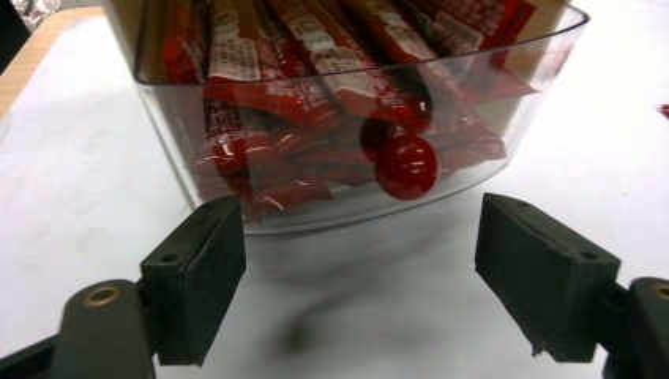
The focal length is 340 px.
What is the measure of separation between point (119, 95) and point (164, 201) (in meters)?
0.099

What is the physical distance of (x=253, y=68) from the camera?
3.97 inches

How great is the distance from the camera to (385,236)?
0.145 m

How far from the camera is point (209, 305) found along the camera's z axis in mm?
73

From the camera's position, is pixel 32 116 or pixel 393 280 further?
pixel 32 116

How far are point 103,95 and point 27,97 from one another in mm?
44

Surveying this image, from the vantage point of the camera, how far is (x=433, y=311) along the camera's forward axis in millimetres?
124

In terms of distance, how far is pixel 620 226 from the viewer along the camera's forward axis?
0.150 metres

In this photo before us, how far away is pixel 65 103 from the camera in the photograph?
0.663 ft

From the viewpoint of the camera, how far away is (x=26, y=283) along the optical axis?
129 millimetres

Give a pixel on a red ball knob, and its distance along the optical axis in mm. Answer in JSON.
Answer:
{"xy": [404, 166], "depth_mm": 87}

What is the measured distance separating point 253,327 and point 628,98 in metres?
0.255

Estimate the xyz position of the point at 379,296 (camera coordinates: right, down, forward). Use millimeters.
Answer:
(17, 40, 128)

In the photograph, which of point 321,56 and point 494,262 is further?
point 321,56

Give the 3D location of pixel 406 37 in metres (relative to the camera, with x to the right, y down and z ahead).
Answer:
(0.025, -0.053, 0.119)

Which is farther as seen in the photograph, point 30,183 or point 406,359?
point 30,183

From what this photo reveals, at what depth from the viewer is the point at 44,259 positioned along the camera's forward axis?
135 millimetres

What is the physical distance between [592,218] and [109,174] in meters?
0.226
